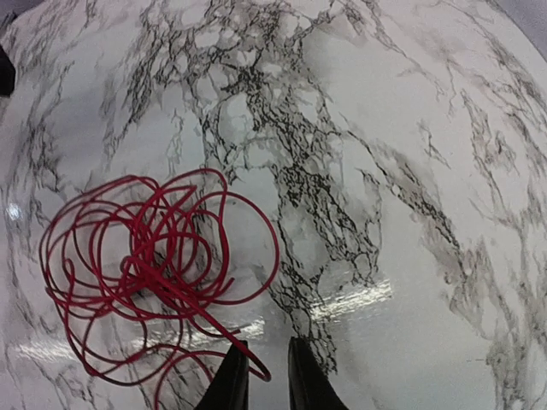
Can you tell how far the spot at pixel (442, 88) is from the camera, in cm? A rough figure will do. 18 centimeters
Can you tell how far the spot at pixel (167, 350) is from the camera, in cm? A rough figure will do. 14 centimeters
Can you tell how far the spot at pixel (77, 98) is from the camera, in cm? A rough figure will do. 21 centimeters
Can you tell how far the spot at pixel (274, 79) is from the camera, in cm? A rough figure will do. 19 centimeters
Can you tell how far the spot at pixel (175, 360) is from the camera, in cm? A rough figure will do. 14 centimeters
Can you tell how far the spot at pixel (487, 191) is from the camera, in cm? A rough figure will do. 15 centimeters
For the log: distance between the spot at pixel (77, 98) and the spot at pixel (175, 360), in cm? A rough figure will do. 22 centimeters
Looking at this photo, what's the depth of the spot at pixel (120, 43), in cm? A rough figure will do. 23 centimeters
